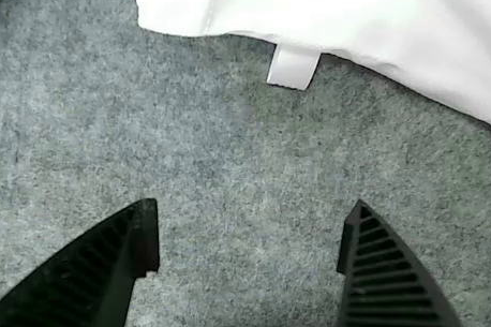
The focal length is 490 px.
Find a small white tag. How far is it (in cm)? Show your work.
Pixel: (293, 68)
Edge pixels: (271, 62), (313, 72)
Size in pixels = sqrt((313 - 271)**2 + (72 - 62)**2) = 43 px
True size ~ 1.5 cm
Depth = focal length * true size / size in pixels = 490 * 1.5 / 43 = 17.1 cm
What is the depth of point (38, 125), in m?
0.179
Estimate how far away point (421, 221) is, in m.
0.185
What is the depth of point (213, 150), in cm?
18.0
